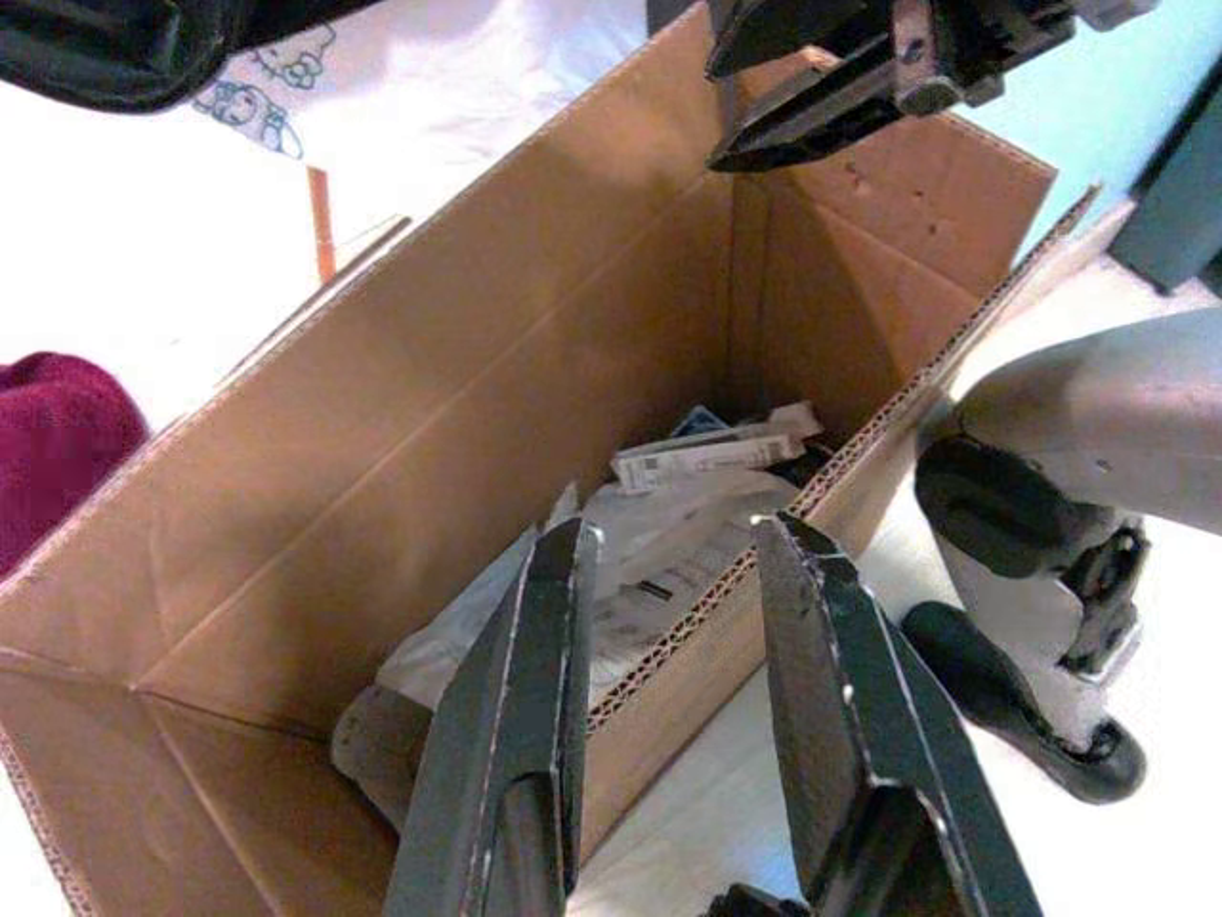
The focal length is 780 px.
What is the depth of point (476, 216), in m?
0.346
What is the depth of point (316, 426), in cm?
34.3
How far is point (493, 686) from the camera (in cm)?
7.4
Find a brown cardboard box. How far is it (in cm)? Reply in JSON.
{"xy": [608, 285], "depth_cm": 44.4}
